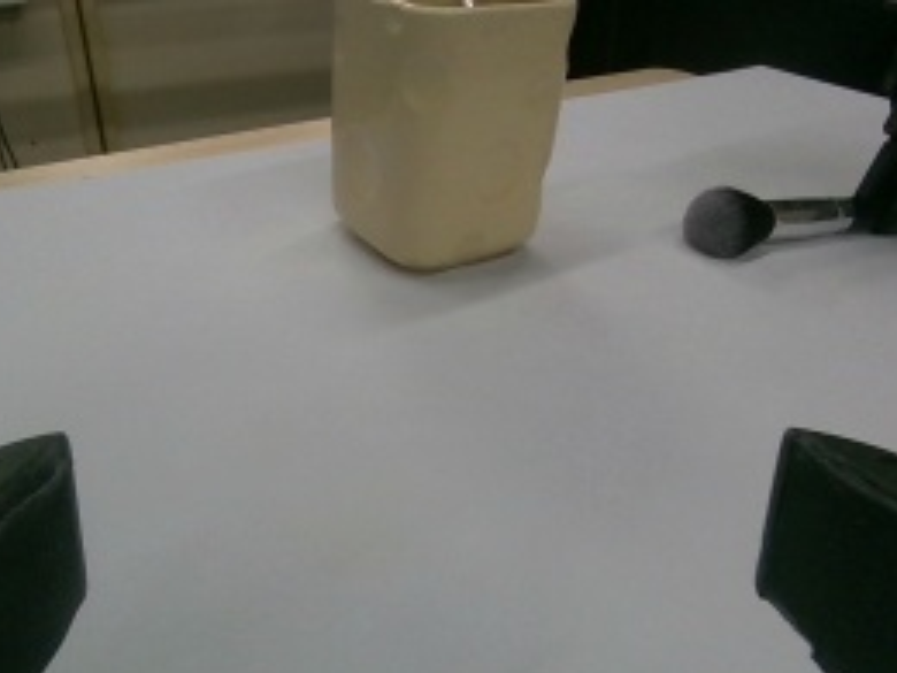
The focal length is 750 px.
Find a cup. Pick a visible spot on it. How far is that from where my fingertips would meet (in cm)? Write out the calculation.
Where the fingertips would meet: at (413, 457), depth ≈ 11.2 cm
Cup: at (450, 63), depth ≈ 27.8 cm
Ahead = object depth − fingertip depth = 27.8 − 11.2 = 16.6 cm
Right of the fingertips ≈ 3.0 cm
Down from the fingertips ≈ -13.7 cm
Distance = √(ahead² + right² + down²) = √(16.6² + 3.0² + (-13.7)²) = 21.7 cm
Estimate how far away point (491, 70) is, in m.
0.286
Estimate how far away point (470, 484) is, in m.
0.230
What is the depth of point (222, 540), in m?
0.210
